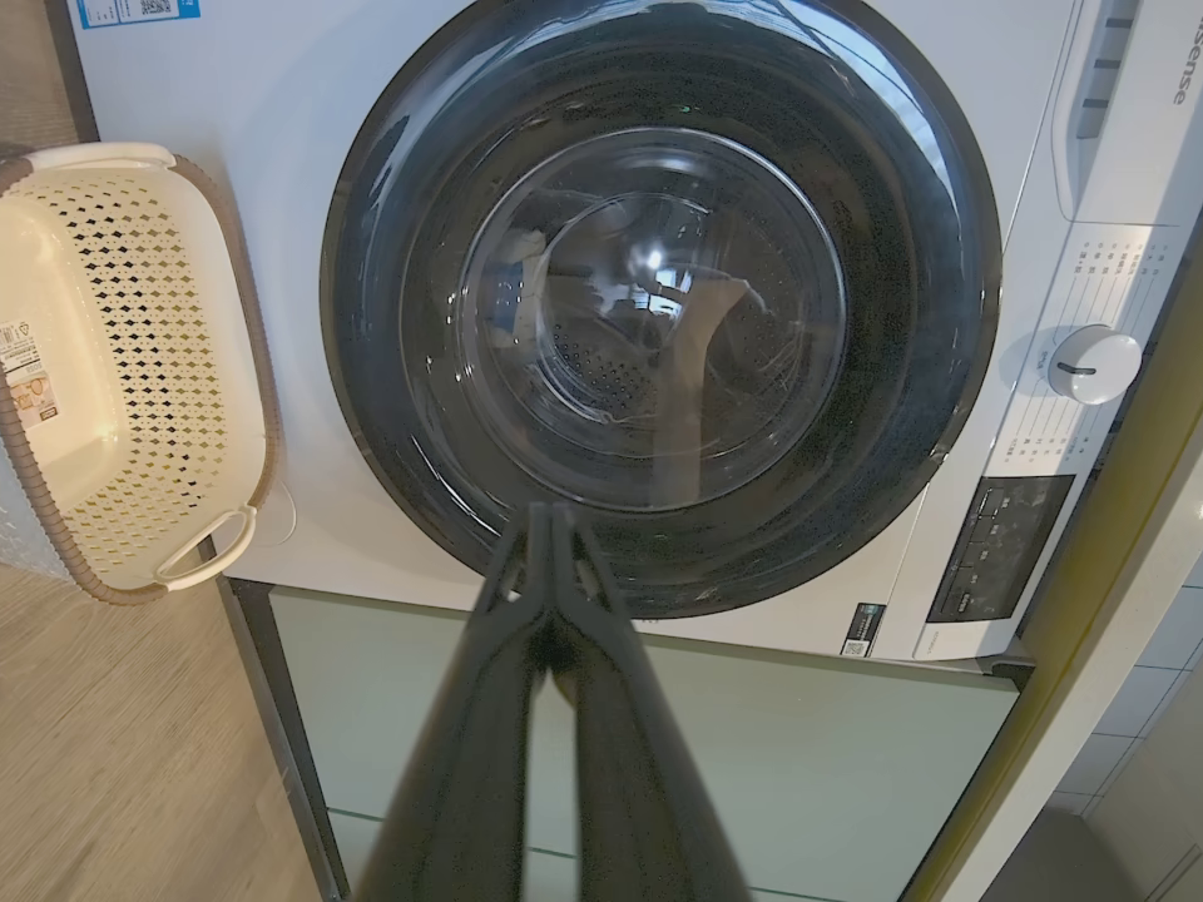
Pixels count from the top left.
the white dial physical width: 55 mm
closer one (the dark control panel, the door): The door
